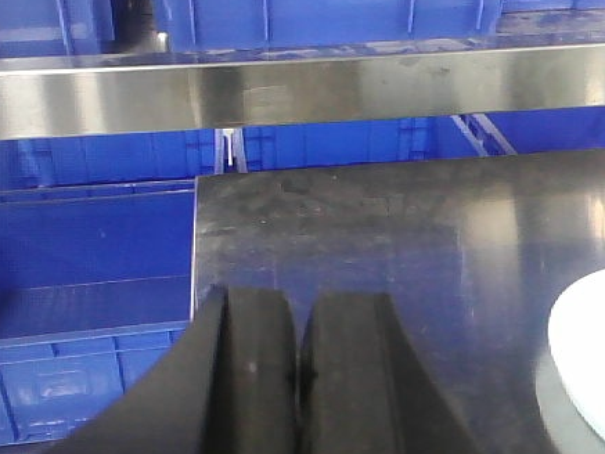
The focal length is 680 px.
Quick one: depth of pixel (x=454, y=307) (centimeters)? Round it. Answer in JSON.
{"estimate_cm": 45}
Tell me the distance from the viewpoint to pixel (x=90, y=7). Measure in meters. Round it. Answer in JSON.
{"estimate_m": 0.57}
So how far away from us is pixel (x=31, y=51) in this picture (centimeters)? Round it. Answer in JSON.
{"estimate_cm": 58}
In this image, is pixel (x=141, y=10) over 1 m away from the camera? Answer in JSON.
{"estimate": false}
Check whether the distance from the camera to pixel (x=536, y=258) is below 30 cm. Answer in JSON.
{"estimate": false}
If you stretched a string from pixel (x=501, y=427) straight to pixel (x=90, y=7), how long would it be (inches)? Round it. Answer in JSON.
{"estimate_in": 18}
